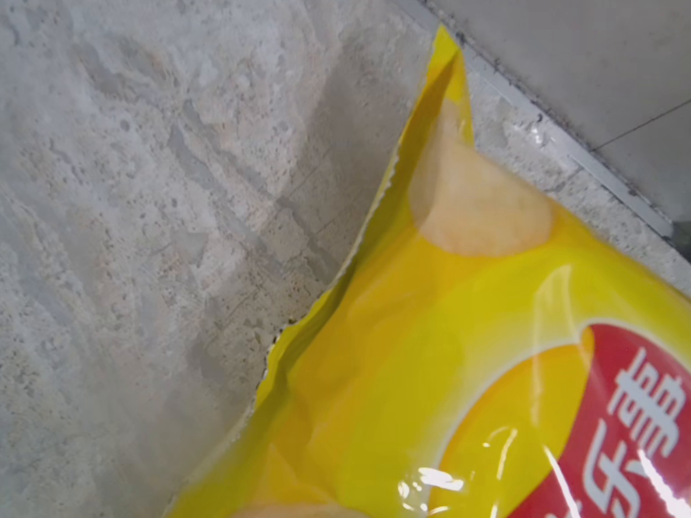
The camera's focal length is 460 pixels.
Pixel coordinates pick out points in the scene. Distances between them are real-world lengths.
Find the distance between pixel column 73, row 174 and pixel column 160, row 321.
Approx. 45 millimetres.

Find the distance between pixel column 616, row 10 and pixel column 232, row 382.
Approx. 186 millimetres.

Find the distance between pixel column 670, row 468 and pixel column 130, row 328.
Approx. 137 millimetres.

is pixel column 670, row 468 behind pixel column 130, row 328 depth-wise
No.

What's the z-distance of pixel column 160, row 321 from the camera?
Approx. 131 millimetres.

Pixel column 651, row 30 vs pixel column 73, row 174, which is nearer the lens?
Pixel column 73, row 174.

